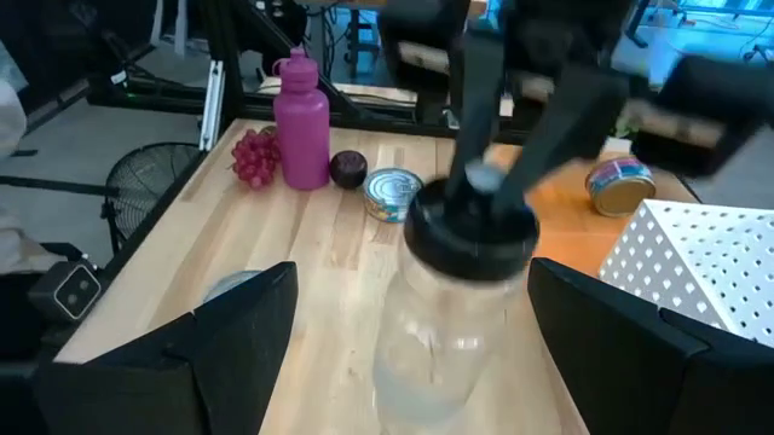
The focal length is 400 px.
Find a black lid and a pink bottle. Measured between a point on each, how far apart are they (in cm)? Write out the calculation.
Black lid: pixel (477, 247), depth ~ 17.8 cm
Pink bottle: pixel (302, 112), depth ~ 50.4 cm
Offset across the image ~ 20.5 cm
Depth offset = 50.4 - 17.8 = 32.6 cm
Total distance = sqrt(offset across the image**2 + depth offset**2) = sqrt(20.5**2 + 32.6**2) = 38.5 cm
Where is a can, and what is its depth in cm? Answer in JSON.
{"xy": [393, 185], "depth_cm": 55.1}
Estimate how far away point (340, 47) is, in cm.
298.7
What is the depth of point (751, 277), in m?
0.426
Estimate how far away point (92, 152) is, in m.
2.069
